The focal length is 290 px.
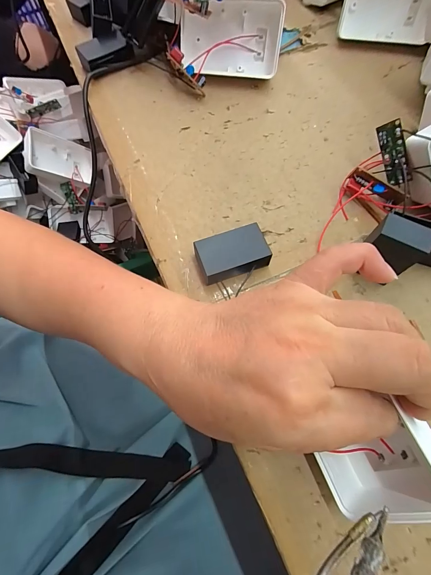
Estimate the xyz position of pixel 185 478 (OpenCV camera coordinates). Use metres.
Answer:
(-0.036, 0.229, 0.352)

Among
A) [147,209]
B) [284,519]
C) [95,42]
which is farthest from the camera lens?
[95,42]

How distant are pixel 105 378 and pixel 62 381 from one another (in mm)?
48

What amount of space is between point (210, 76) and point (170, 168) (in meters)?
0.114

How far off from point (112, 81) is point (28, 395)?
0.325 metres

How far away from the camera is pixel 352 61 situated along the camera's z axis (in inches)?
12.03

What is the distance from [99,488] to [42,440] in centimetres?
8.9

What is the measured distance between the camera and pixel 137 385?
0.374 meters

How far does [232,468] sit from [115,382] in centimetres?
17.9

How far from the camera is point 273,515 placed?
16.4 centimetres

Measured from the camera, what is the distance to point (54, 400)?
307 mm

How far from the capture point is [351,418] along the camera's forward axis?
0.108 m

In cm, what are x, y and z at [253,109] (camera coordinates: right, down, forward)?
(3.6, -16.8, 27.7)

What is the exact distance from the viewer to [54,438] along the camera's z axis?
0.929 feet

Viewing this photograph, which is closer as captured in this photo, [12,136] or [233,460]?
[233,460]

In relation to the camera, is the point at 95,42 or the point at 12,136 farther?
the point at 12,136

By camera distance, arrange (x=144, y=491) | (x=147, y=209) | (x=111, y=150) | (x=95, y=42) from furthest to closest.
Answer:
(x=144, y=491) → (x=95, y=42) → (x=111, y=150) → (x=147, y=209)

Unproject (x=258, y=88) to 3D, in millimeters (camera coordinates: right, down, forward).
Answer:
(43, -196, 288)

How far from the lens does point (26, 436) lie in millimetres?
269

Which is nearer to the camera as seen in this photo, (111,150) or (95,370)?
(111,150)

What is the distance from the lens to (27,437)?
269 mm

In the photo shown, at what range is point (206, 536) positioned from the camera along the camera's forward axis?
0.319m
